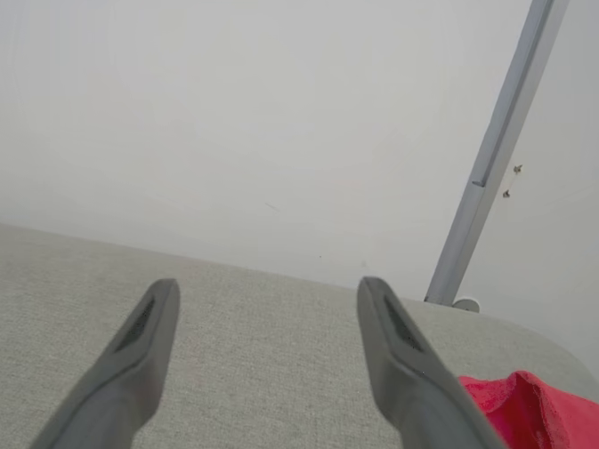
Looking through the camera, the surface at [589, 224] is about 70.5cm away.
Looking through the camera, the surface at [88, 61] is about 56.3cm away.
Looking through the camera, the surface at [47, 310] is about 33.5cm away.
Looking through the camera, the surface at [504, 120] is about 63.3cm away.
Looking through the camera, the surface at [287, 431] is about 27.7cm away.
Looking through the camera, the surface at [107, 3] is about 53.7cm away.
